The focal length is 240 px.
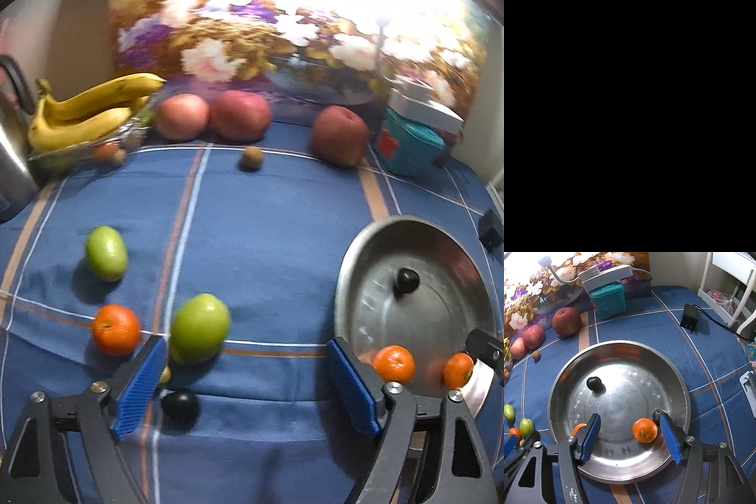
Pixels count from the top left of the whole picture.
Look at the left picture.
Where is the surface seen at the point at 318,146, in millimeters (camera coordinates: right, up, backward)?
(81, 130, -264)

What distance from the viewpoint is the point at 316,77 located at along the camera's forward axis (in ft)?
0.85

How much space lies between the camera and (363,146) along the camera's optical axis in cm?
24.7

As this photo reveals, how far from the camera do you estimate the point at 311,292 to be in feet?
0.63

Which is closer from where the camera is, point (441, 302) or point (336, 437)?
point (336, 437)

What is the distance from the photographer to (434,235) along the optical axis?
0.21 metres

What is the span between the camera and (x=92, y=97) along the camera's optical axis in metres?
0.20

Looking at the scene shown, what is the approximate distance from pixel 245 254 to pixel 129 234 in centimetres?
11.5

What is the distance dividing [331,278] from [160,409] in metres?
0.18

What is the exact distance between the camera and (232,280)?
19.2 cm

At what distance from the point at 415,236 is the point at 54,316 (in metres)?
0.37

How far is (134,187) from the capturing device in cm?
23.8

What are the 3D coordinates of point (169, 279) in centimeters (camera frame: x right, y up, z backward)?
(-6.9, -2.3, -18.9)

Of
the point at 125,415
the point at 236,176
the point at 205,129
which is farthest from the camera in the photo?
the point at 205,129

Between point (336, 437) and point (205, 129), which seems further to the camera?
point (205, 129)

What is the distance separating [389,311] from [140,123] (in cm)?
34.7

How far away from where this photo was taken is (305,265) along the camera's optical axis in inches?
7.97
